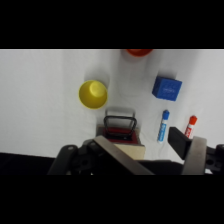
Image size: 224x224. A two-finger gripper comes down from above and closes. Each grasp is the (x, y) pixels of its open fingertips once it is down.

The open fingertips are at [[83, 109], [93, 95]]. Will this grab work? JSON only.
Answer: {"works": true}

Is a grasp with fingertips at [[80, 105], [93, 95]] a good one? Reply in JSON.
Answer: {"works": true}

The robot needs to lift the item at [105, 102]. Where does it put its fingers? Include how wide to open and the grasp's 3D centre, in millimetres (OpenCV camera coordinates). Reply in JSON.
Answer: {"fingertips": [[82, 81], [108, 101]], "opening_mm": 90, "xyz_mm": [-46, -62, 342]}

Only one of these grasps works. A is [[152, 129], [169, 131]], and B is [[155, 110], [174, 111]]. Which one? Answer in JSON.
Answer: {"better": "A", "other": "off_balance"}

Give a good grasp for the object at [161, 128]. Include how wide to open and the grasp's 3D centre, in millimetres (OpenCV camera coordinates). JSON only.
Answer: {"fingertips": [[156, 126], [167, 127]], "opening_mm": 37, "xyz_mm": [172, 45, 419]}

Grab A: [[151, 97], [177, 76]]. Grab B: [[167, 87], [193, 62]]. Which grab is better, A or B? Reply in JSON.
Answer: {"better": "A", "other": "finger_hits_object"}

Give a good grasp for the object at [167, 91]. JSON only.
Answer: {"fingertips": [[162, 100], [168, 75]]}

